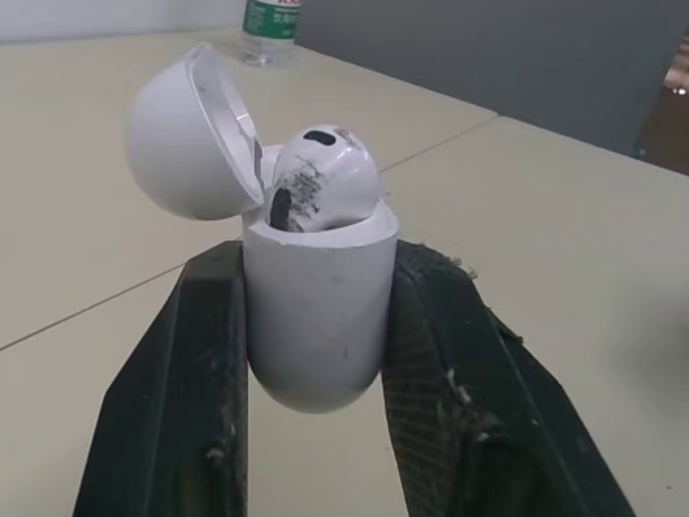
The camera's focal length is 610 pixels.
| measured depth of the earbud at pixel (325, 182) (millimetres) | 74 |
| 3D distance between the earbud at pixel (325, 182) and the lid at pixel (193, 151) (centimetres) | 1.6 |
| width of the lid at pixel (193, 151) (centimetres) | 1.7 |
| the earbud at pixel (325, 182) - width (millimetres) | 13 |
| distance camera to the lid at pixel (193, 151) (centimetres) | 7.2 |
